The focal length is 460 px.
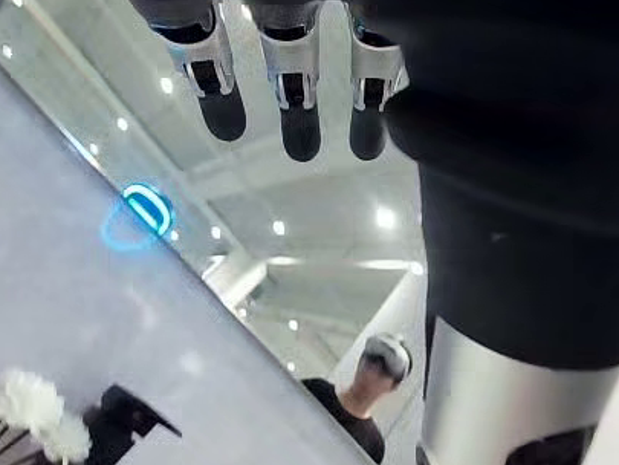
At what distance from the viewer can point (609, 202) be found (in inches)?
1.78

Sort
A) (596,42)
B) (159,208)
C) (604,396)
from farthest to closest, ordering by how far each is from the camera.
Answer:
(159,208) > (604,396) > (596,42)

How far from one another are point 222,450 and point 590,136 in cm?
51.9

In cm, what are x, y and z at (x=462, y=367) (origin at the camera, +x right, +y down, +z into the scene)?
(2.3, 2.1, 6.8)

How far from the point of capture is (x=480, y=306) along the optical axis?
6.1 cm

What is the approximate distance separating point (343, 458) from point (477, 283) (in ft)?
1.889

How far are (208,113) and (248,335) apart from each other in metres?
0.380

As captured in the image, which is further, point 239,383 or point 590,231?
point 239,383

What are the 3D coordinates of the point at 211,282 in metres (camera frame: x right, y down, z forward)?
(-0.098, 0.050, 0.507)

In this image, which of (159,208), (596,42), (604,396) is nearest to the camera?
(596,42)

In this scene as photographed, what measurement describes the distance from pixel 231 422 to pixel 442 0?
0.513 meters

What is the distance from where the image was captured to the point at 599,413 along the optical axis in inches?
2.71

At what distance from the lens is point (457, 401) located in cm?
7.1

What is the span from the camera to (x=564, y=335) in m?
0.056

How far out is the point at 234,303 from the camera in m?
0.515

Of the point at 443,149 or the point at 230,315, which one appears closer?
the point at 443,149

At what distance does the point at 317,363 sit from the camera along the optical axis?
0.559 meters

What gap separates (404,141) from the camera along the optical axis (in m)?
0.061

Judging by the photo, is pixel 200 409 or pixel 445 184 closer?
pixel 445 184

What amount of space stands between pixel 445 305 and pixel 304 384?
1.678 ft

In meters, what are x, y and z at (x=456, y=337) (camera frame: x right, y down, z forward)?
(0.022, 0.016, 0.067)

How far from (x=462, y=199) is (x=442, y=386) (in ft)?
0.114

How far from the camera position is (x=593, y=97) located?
4.4cm
